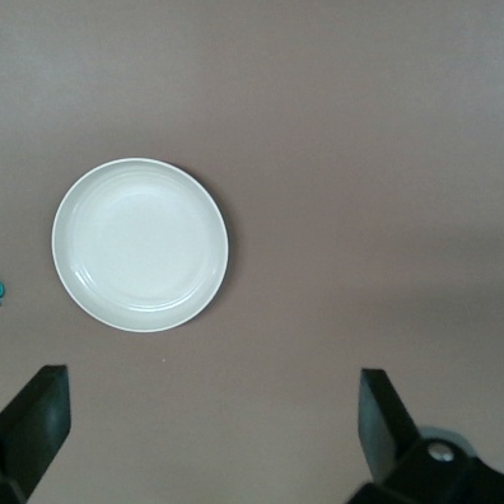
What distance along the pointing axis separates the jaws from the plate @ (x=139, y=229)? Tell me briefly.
To be level with the plate @ (x=139, y=229), the gripper must still advance 40.2 cm.
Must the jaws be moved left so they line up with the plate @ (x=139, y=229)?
yes
